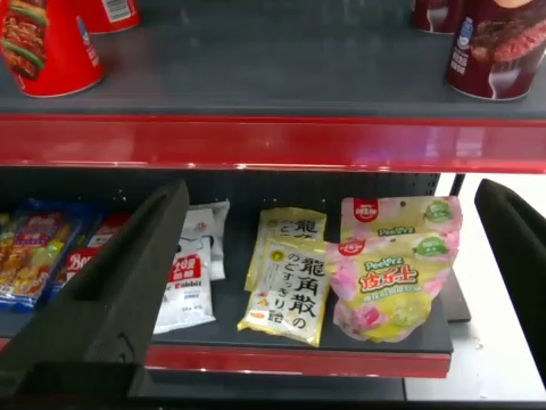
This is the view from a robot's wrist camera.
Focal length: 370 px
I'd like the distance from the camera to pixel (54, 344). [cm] I'd estimate 7.1cm.
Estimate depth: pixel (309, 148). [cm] 27.7cm.
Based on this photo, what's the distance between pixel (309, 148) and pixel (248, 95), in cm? They're about 6.7cm apart.
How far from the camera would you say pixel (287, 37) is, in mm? About 390mm.
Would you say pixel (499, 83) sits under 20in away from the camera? Yes
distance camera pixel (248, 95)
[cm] That's 29.6cm.
